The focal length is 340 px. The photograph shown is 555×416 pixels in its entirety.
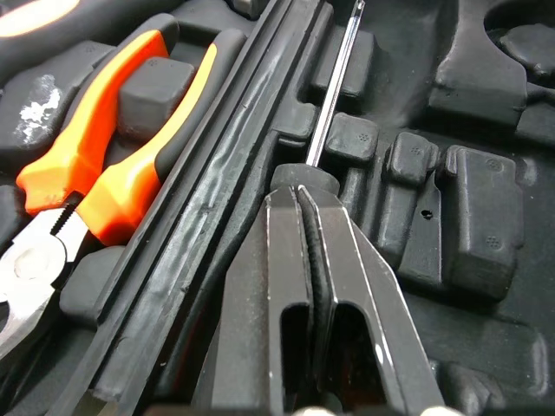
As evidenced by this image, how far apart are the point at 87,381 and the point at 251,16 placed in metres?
0.167

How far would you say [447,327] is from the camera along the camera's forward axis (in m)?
0.099

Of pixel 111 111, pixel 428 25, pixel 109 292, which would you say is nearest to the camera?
pixel 109 292

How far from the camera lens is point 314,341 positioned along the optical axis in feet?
0.205

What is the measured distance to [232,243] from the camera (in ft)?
0.317

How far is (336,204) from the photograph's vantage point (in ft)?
0.257

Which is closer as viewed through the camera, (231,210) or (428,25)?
(231,210)

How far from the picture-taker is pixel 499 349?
3.77 inches

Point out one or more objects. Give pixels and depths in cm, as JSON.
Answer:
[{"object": "slim silver-shafted screwdriver", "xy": [335, 95], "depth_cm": 13.3}]

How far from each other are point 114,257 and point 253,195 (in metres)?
0.044

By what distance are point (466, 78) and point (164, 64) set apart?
0.401ft

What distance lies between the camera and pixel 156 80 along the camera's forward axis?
0.429ft

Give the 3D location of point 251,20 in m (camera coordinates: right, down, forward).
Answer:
(-0.013, -0.093, 0.170)

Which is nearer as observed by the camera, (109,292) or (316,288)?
(316,288)

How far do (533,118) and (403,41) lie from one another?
0.231ft

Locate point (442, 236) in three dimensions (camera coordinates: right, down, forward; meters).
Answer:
(0.053, 0.009, 0.109)

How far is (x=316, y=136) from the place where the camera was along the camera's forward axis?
0.395ft

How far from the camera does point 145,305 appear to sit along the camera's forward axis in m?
0.087
